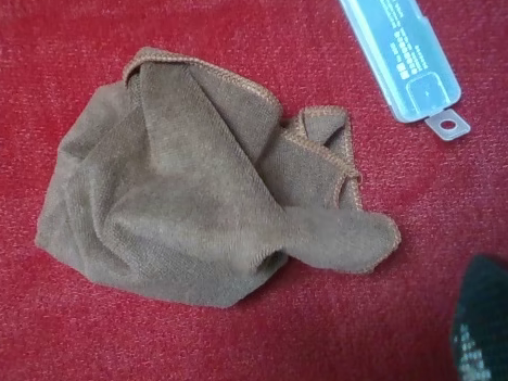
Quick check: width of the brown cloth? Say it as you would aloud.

eleven centimetres

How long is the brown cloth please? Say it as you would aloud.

eighteen centimetres

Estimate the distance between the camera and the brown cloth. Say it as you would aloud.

twenty-nine centimetres

